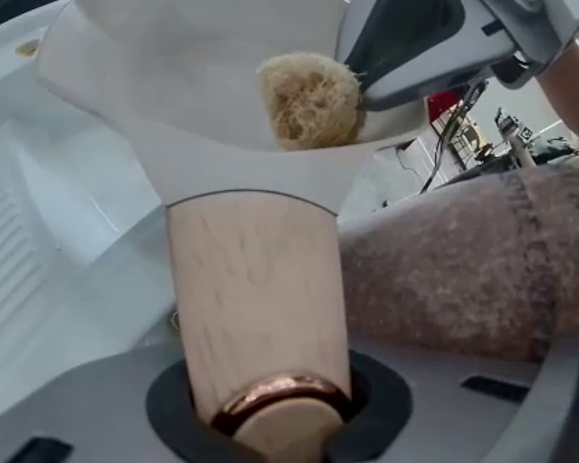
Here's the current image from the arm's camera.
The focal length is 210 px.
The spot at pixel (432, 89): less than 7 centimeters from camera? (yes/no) no
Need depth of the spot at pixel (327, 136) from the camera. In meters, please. 0.102 meters
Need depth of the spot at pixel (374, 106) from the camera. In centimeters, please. 10.7 centimeters
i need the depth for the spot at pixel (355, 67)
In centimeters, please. 10.1 centimeters
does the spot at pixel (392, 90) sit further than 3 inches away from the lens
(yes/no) yes
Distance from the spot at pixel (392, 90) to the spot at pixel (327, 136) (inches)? 1.9 inches
